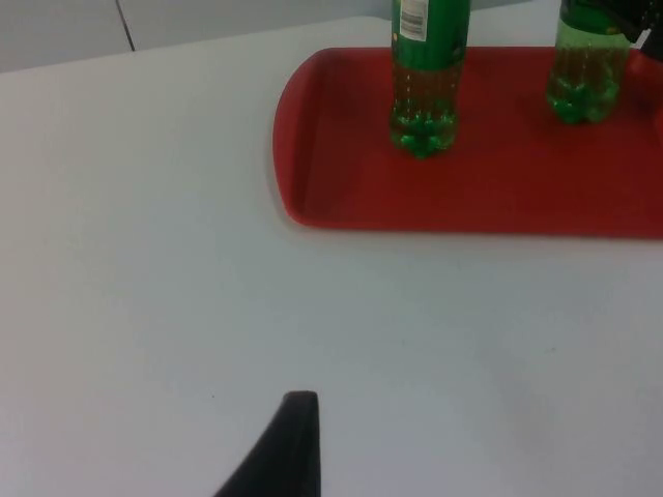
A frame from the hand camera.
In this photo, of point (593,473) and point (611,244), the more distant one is point (611,244).
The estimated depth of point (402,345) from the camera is forty-five centimetres.
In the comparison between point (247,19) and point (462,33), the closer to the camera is point (462,33).
